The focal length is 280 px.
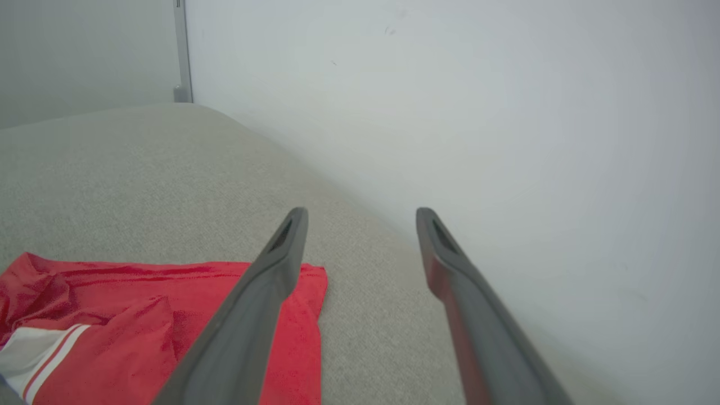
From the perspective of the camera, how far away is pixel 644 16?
0.955 feet

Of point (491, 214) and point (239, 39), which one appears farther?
point (239, 39)

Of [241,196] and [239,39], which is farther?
[239,39]

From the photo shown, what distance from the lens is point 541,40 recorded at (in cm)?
35.7

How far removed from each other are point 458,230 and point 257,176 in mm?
379

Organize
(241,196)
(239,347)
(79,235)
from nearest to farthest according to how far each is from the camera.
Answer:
(239,347) → (79,235) → (241,196)

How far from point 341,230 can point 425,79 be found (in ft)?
0.961

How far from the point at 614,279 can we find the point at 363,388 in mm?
415

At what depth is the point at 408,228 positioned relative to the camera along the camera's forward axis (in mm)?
594

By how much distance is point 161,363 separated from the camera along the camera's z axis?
188 millimetres

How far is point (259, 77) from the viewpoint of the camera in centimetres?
71.8

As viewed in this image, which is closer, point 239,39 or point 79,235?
point 79,235

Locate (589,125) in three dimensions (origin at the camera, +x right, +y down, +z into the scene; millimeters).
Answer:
(309, -99, 358)

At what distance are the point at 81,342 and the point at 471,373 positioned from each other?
0.264 m

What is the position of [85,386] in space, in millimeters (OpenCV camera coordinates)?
(-184, 126, 169)

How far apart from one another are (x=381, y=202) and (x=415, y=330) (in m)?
0.337

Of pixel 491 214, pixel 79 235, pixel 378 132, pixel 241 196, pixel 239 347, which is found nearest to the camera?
pixel 239 347

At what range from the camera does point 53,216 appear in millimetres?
296

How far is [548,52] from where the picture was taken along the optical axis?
358 mm

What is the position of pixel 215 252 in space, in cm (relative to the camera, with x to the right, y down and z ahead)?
(-16.7, 6.3, 31.5)

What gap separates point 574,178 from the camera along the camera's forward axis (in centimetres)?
38.8

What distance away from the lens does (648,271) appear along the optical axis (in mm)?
369

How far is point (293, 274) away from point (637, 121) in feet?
1.498
